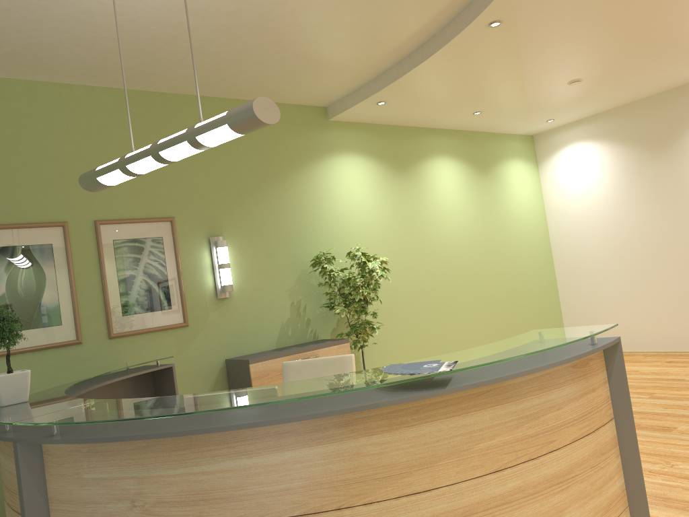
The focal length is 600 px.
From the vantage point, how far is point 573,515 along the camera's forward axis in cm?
234

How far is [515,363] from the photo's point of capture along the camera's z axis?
2.38 m

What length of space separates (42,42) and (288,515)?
381cm

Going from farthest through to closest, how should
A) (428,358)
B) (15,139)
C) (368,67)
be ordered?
(368,67) → (15,139) → (428,358)

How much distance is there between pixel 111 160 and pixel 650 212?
6586 mm

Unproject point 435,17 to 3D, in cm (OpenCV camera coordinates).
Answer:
(73, -192, 475)

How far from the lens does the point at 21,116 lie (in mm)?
4760

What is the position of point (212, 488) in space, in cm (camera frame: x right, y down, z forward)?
(-46, 79, 206)

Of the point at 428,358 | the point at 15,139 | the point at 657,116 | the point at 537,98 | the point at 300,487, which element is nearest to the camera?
the point at 300,487

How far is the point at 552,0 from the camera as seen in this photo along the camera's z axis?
4402 mm

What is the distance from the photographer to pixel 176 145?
9.68 feet

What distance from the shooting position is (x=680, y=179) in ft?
24.6

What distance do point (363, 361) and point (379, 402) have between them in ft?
13.6

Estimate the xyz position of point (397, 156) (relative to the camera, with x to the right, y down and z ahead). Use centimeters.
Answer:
(65, -124, 727)

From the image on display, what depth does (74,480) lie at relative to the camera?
2245 millimetres

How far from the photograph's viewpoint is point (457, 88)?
20.3 ft

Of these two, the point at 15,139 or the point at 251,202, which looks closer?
the point at 15,139

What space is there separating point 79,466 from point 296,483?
0.85 m

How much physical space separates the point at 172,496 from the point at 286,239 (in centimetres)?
417

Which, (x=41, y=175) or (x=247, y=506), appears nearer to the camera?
(x=247, y=506)

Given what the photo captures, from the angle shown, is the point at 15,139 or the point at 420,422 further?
the point at 15,139

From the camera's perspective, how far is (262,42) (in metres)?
4.77

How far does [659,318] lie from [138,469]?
751 centimetres
